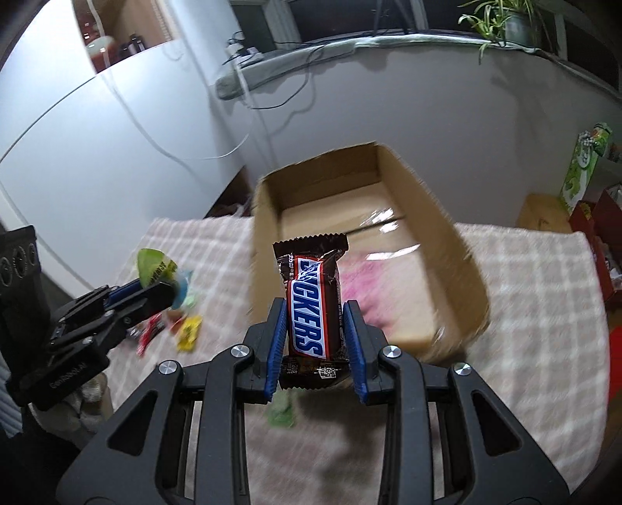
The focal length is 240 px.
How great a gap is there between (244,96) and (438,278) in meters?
0.680

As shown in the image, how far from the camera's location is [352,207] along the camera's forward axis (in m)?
0.305

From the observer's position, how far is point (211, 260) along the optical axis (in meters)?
0.324

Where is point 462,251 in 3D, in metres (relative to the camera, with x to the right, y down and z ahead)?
(0.118, 0.005, 0.162)

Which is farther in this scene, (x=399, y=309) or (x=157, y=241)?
(x=157, y=241)

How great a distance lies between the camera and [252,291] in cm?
18.9

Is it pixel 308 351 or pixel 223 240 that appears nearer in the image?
pixel 308 351

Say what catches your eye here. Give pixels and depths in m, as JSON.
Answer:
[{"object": "pink packet", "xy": [369, 279], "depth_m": 0.183}, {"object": "box", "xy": [462, 248], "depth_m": 0.162}, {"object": "yellow packet", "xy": [188, 332], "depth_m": 0.244}, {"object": "jelly cup", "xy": [155, 265], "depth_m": 0.137}]

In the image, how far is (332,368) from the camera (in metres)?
0.105

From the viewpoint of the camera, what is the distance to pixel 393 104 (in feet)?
1.622

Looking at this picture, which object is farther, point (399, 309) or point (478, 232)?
point (478, 232)

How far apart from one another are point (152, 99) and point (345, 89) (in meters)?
0.493

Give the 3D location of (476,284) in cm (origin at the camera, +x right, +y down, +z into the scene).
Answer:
(12.0, 2.8, 14.4)

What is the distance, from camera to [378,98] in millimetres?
497

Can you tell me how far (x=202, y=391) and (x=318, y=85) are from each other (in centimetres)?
64.5

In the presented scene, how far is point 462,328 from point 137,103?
718 mm

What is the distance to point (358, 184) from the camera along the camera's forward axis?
0.324 m

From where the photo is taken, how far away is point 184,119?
531 mm
